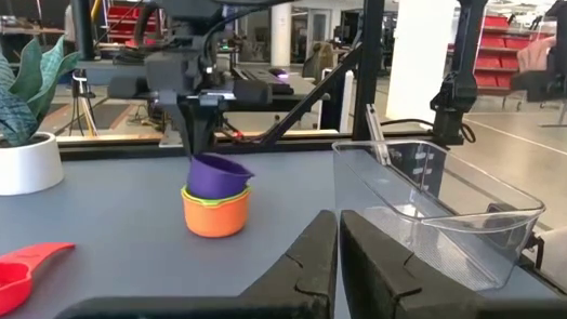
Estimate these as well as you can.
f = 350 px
Tell me the distance from the camera to the purple cup at (219, 176). A rough figure will do.

0.41 m

What is the depth value of the spot at pixel (286, 265)? A rough figure will do.

0.07 m

Which has more distance from the camera: the spot at pixel (162, 151) or the spot at pixel (36, 131)?

the spot at pixel (162, 151)

Quick one: depth of the spot at pixel (110, 305)? A rough figure will do.

0.04 m

